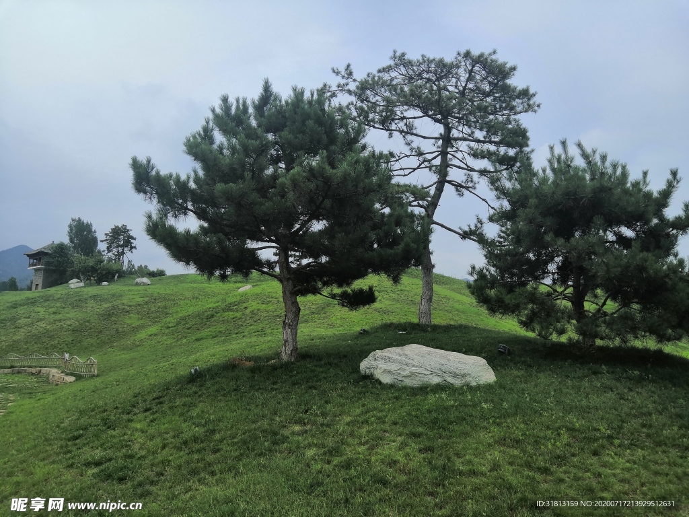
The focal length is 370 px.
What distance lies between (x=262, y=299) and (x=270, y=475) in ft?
78.4

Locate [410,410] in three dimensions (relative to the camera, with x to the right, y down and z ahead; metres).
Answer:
(1.42, 3.27, 8.07)

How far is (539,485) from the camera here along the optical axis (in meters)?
5.25

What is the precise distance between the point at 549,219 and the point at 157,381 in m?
13.7

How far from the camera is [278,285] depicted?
33.1 meters

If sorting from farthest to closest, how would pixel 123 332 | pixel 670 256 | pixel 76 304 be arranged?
1. pixel 76 304
2. pixel 123 332
3. pixel 670 256

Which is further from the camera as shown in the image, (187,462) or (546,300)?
(546,300)

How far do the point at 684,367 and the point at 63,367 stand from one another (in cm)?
2666

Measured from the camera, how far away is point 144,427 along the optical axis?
880cm

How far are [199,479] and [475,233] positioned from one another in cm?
1355

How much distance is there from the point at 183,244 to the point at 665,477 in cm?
1155

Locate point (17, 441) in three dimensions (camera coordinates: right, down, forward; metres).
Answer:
(-8.16, 4.55, 9.33)

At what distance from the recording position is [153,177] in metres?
11.7

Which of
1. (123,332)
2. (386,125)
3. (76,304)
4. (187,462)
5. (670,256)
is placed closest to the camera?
(187,462)

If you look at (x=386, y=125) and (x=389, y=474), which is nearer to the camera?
(x=389, y=474)

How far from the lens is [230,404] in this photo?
9.51 metres

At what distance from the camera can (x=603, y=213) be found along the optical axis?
36.6 feet

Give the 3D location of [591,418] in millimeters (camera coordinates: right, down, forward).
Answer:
(4712, 3053, 7148)

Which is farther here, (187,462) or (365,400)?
(365,400)

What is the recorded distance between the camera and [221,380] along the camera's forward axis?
11.3 meters

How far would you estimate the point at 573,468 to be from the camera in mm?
5570

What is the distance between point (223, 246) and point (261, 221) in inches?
65.0

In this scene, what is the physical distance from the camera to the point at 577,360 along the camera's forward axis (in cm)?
1138
